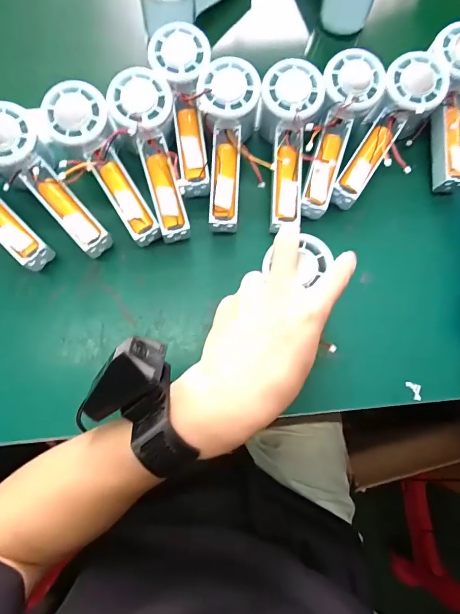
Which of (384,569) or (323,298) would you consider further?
(384,569)

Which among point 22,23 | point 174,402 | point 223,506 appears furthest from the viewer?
point 22,23

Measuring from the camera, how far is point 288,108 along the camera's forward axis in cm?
34.0

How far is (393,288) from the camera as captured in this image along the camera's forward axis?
0.369m

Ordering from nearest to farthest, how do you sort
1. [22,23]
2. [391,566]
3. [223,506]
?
[223,506], [22,23], [391,566]

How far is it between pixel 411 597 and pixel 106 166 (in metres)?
1.219

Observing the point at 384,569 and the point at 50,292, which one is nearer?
the point at 50,292

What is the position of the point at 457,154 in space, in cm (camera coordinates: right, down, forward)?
(22.5, -15.1, 36.6)

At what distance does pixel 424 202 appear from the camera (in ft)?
1.249

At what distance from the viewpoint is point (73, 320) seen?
0.365 meters

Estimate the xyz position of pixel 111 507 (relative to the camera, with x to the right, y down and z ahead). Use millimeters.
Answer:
(-85, 144, 266)

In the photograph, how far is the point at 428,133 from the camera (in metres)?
0.389

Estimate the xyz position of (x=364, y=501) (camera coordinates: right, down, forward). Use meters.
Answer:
(0.401, 0.579, 1.099)

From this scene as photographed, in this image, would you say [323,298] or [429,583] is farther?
[429,583]

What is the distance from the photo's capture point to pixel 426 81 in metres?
0.346

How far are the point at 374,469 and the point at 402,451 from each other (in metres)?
0.067

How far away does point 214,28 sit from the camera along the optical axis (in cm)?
44.9

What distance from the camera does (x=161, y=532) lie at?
0.313 metres

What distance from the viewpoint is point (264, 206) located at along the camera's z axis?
36.9cm

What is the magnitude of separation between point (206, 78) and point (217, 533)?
414mm

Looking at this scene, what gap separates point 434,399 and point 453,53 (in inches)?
12.96

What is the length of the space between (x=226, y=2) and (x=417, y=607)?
1318mm

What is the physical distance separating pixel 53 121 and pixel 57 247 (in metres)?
0.112
